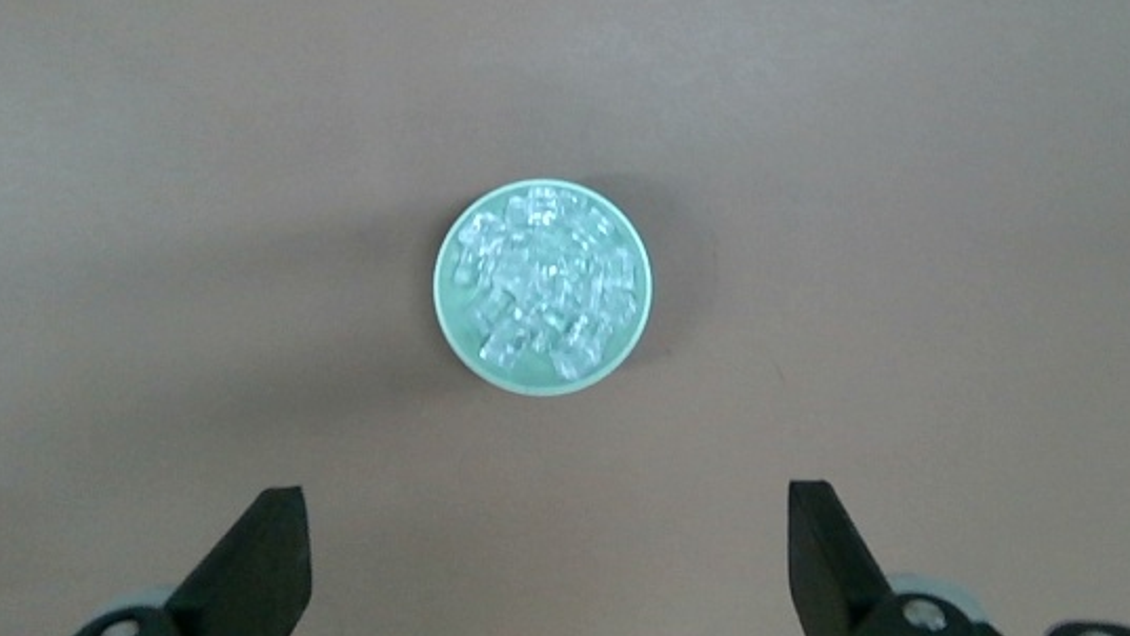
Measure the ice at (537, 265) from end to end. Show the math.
Physical span ≈ 12.0 cm
Endpoints: (506, 203), (590, 371)
Apparent span = √((590 - 506)² + (371 - 203)²) = 188 px
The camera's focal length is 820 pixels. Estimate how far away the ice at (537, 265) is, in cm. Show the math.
Depth = focal length · physical span / apparent span = 820 · 12.0 / 188 = 52.3 cm
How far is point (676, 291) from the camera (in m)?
0.559
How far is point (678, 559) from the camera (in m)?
0.576
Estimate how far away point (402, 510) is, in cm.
56.7
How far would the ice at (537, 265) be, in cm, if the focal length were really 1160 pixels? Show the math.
Depth = focal length · physical span / apparent span = 1160 · 12.0 / 188 = 74.0 cm
